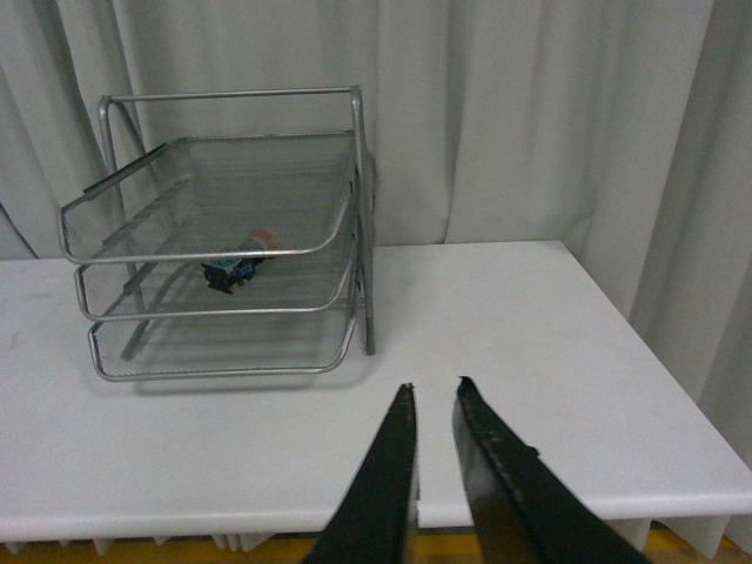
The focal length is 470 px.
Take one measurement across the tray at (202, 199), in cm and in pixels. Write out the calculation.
Physical size ≈ 26.7 cm
Opposite edges: (70, 204), (351, 193)
Size in pixels = √((351 - 70)² + (204 - 193)²) = 281 px
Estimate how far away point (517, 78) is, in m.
0.624
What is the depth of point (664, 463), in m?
0.400
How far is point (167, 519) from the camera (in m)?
0.369
